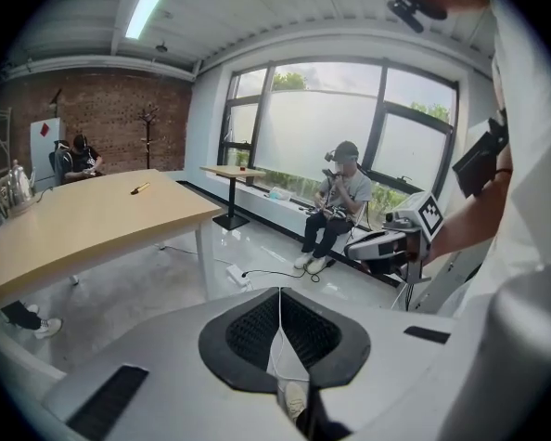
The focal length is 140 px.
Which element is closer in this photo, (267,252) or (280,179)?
(267,252)

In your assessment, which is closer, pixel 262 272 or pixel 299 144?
pixel 262 272

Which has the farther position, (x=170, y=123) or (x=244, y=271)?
(x=170, y=123)

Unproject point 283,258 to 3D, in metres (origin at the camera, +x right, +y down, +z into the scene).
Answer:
(0.078, 0.379, 1.360)

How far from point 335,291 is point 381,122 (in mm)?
1728

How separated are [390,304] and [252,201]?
78.92 inches

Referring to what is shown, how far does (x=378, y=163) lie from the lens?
1.248 m

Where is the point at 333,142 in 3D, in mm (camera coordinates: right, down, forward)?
(673, -911, 1449)

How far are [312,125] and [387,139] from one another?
87.8 centimetres

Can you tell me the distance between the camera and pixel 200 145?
2320 millimetres

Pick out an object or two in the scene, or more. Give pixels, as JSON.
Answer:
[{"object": "shoe", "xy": [294, 399]}]

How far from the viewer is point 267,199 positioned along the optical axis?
5.967 ft

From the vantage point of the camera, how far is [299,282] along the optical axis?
110.7cm

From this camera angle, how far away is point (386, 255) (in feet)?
0.623

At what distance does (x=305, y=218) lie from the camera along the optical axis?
5.215ft

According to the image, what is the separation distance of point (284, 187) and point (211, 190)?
1.414 metres

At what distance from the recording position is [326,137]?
1478mm

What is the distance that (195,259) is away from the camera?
3.737 feet
